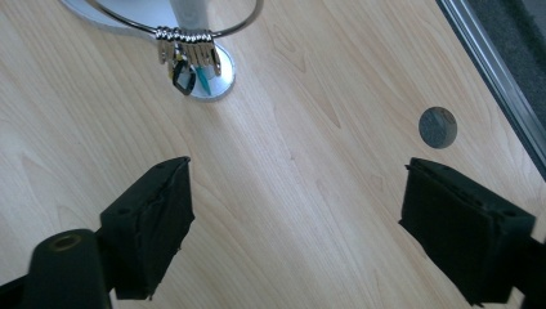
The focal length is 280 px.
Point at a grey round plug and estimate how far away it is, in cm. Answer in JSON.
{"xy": [438, 128], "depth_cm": 32.6}
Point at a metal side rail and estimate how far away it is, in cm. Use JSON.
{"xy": [496, 58], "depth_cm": 100.9}
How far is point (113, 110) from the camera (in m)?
0.27
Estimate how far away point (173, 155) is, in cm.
27.8
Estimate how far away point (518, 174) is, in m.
0.33
